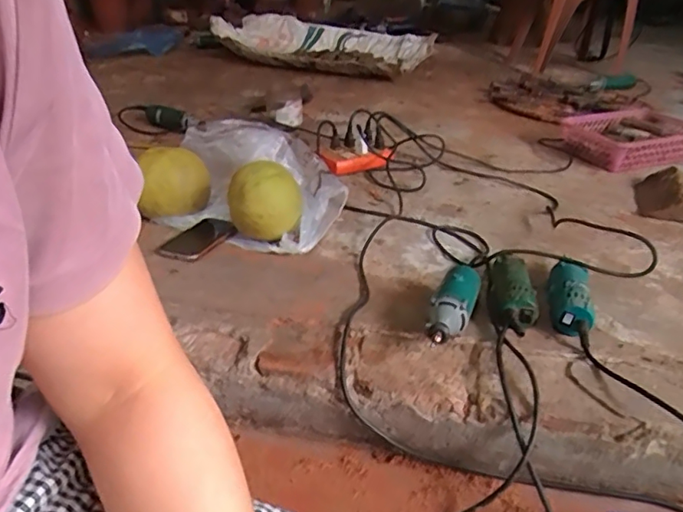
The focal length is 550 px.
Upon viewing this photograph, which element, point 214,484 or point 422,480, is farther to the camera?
point 422,480

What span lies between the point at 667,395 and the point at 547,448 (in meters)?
0.14

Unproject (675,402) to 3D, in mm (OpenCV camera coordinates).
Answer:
(363, 160, 594)

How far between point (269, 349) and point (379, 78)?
1.52m

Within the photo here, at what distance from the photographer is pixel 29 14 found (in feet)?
0.64

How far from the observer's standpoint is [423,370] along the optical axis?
643 millimetres

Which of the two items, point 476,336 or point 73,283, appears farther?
point 476,336

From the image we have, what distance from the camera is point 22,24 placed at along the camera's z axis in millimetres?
194

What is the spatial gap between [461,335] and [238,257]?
399mm

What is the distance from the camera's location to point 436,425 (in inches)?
24.20

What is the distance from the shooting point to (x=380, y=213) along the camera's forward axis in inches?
42.33

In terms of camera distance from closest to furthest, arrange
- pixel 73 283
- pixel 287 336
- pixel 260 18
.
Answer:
1. pixel 73 283
2. pixel 287 336
3. pixel 260 18

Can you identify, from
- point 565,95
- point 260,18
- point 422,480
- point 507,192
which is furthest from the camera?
point 260,18

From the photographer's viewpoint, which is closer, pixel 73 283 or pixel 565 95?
pixel 73 283

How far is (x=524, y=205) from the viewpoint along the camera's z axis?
48.59 inches

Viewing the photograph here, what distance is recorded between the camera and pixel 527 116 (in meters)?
1.80

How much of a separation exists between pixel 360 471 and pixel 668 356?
0.42 m

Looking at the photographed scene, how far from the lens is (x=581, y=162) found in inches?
57.77

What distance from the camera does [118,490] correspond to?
29.7cm

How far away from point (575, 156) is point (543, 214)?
16.12 inches

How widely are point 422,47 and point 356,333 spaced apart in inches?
66.47

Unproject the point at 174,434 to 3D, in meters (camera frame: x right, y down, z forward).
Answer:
(-0.090, 0.096, 0.295)

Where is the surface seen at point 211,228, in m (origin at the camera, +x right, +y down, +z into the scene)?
(-0.246, -0.053, 1.030)
